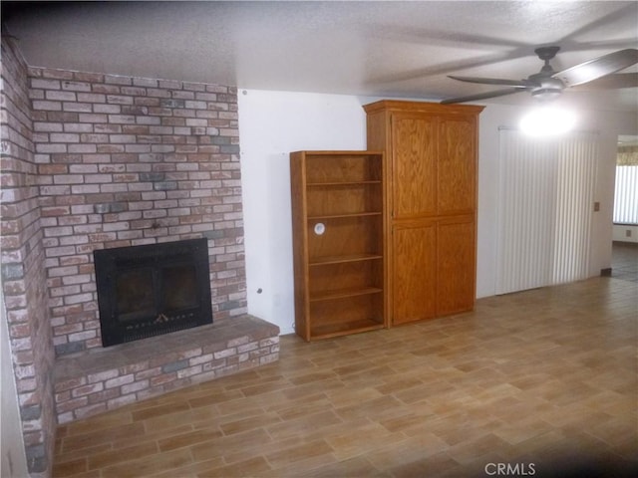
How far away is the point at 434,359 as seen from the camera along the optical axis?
12.5 ft

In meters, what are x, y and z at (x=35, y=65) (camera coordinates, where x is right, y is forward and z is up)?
(-1.85, 3.07, 1.14)

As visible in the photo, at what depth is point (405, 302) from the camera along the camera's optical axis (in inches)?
184

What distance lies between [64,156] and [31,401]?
1.72 m

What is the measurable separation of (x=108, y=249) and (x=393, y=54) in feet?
8.03

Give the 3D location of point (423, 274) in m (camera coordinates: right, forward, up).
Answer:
(1.05, 4.73, -0.36)

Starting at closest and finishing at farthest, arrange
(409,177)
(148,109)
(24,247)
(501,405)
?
(24,247) < (501,405) < (148,109) < (409,177)

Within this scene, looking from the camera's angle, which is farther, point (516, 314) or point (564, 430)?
point (516, 314)

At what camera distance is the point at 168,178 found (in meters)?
3.72

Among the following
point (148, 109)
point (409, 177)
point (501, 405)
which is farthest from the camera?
point (409, 177)

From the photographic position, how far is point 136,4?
2070 mm

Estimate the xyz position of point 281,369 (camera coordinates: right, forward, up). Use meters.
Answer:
(-0.30, 3.70, -1.04)

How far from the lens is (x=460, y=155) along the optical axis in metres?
4.75

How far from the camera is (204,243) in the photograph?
154 inches

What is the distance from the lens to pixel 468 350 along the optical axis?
13.1 feet

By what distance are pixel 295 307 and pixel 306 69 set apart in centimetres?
219

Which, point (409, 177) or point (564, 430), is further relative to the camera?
point (409, 177)

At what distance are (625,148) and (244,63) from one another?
28.2 feet

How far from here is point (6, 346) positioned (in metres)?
2.12

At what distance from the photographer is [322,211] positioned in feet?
14.7

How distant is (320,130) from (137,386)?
272cm

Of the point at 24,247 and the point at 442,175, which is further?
the point at 442,175

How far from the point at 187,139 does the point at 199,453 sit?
92.8 inches
